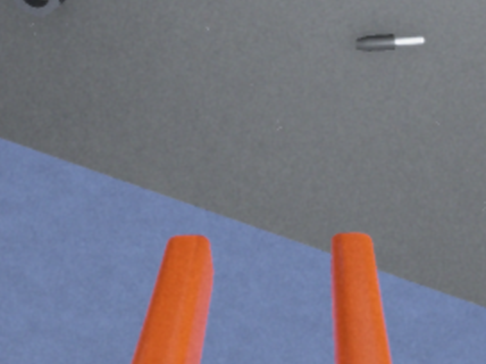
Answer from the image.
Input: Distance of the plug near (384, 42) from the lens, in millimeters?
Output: 384
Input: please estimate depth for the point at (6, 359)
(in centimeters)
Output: 182.1
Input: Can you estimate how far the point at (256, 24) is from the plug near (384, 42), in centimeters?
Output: 7.9
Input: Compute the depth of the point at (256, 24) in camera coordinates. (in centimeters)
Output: 39.6
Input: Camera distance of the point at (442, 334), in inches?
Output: 64.4
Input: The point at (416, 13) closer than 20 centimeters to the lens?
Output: no
